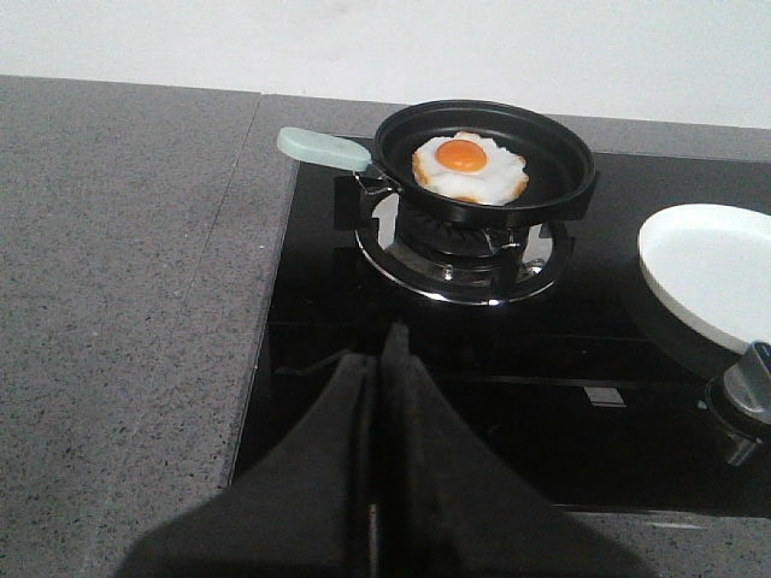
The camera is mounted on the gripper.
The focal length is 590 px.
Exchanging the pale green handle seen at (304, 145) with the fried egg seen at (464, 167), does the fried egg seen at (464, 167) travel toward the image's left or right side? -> Left.
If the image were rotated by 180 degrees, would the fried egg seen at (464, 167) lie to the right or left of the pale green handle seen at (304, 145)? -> Left.
